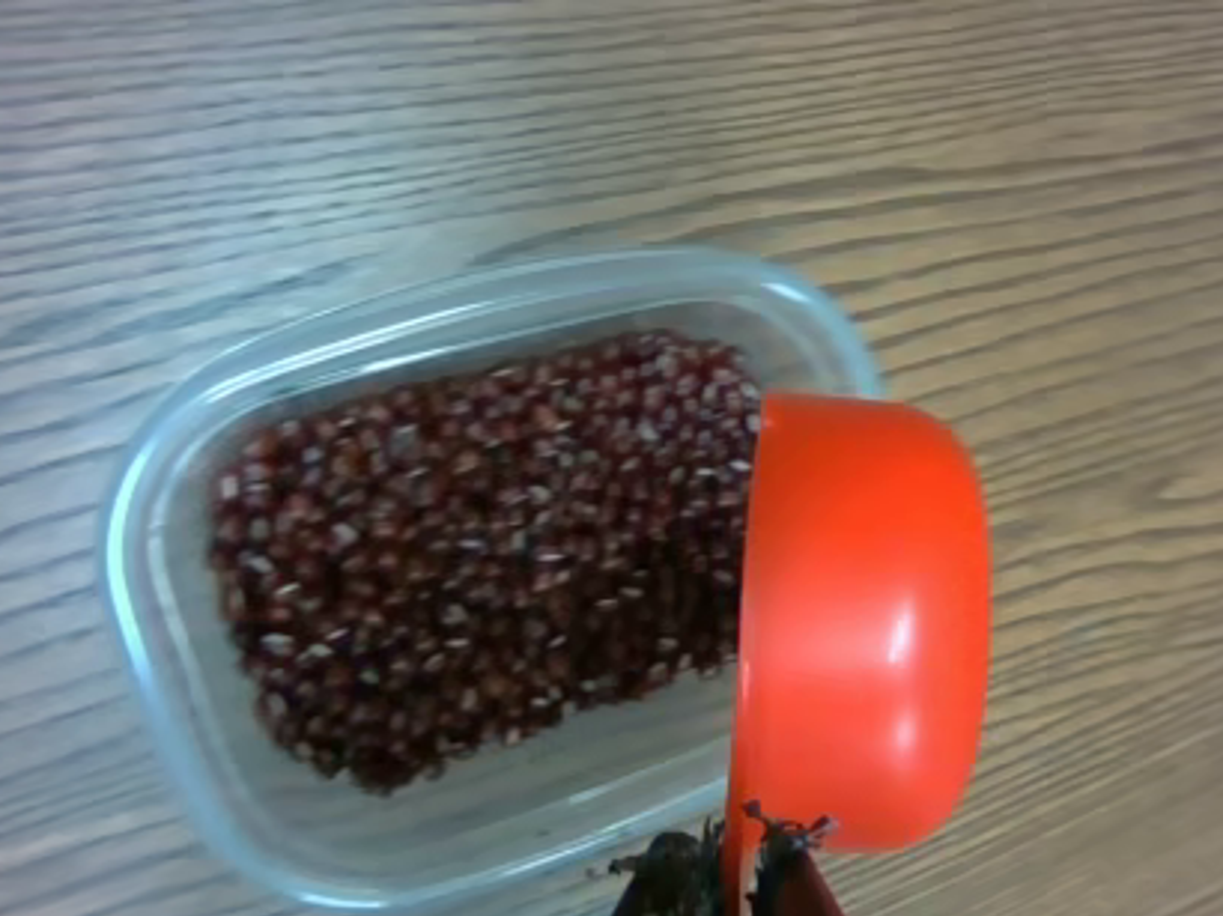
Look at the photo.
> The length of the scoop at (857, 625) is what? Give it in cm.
Probably 5.5 centimetres.
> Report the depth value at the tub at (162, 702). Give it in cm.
The camera is 17.2 centimetres from the tub at (162, 702).
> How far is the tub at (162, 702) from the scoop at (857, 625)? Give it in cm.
About 13.5 centimetres.
